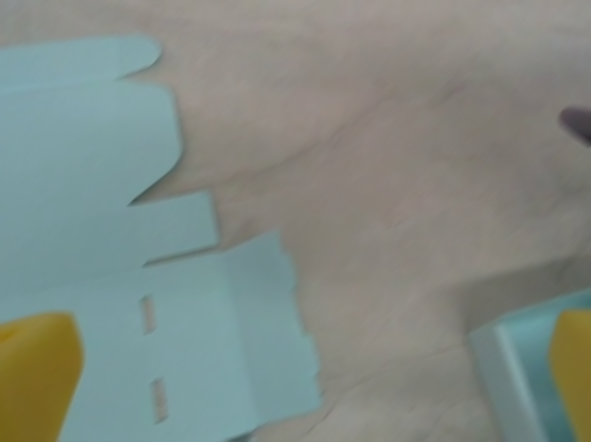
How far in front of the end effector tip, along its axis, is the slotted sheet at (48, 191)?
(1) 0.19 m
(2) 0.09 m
(1) 0.19 m
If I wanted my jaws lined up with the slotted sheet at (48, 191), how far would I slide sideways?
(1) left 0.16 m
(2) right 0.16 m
(1) left 0.16 m
